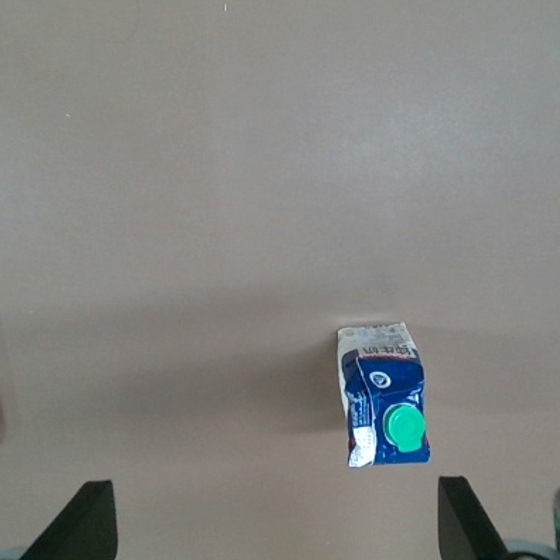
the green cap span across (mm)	32
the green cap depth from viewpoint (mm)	429
